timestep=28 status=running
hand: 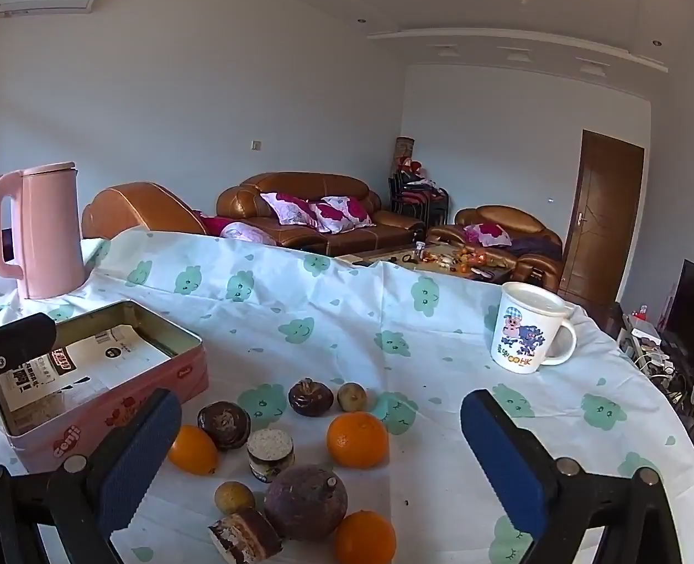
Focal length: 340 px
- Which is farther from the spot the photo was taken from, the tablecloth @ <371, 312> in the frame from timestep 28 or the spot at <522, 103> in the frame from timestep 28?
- The spot at <522, 103> in the frame from timestep 28 is farther.
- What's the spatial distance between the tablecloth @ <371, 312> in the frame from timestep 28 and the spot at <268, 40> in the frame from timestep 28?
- I'd say 3.28 metres.
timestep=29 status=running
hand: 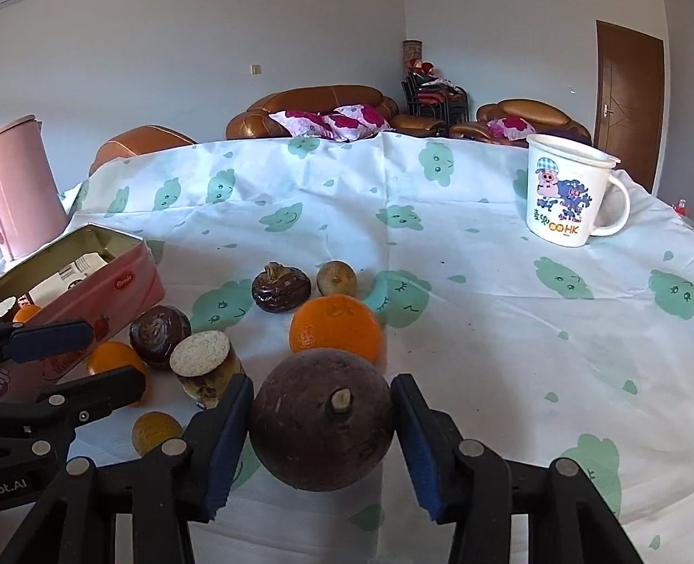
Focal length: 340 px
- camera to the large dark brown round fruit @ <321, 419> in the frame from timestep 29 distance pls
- Roughly 0.09 metres.
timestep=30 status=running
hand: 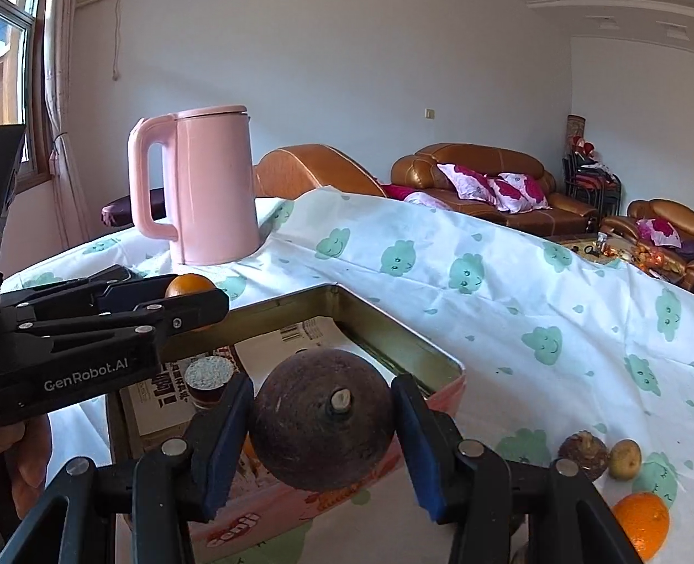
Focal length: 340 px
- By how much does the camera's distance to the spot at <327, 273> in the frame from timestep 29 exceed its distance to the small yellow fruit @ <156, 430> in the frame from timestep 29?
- 0.10 metres more distance.
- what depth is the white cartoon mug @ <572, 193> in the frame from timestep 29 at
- Around 0.26 metres.
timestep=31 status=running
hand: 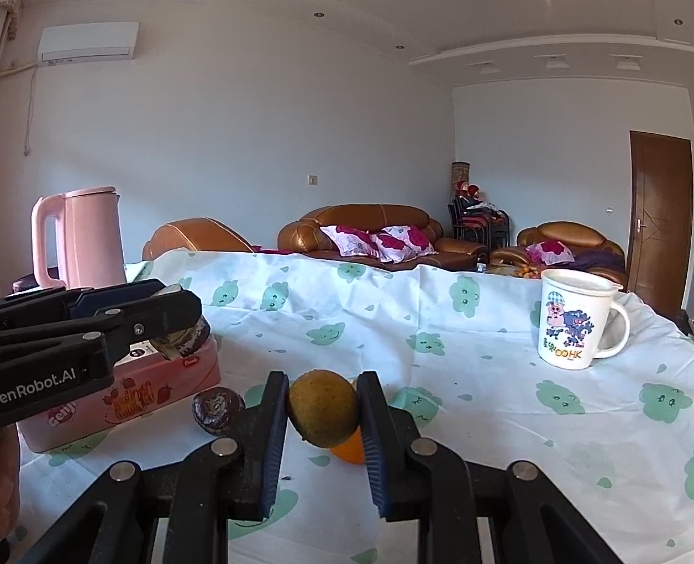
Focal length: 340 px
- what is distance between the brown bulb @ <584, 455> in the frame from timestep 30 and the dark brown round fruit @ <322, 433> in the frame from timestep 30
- Approximately 0.18 metres.
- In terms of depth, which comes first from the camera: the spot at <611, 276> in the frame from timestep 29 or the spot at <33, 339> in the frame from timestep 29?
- That's the spot at <33, 339> in the frame from timestep 29.
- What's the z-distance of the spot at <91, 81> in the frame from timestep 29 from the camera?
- 1.55 metres.
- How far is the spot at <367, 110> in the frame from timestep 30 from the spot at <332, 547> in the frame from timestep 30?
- About 2.82 metres apart.
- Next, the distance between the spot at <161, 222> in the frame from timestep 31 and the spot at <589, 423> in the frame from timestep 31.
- The distance is about 2.70 metres.
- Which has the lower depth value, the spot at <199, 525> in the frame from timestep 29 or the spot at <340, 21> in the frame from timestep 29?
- The closer one is the spot at <199, 525> in the frame from timestep 29.
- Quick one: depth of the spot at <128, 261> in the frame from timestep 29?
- The camera is 0.20 metres from the spot at <128, 261> in the frame from timestep 29.
